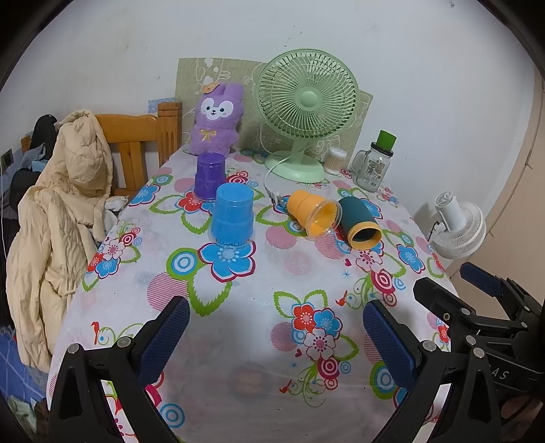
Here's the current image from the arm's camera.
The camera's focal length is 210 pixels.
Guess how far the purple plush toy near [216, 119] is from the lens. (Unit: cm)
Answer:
46.6 cm
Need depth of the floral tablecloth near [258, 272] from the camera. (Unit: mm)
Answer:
291 mm
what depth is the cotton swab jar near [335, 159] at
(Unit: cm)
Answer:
57.6 cm
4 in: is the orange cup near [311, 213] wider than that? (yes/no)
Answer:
No
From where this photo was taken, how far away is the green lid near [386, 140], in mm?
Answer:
477 mm
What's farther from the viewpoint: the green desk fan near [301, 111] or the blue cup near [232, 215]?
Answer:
The green desk fan
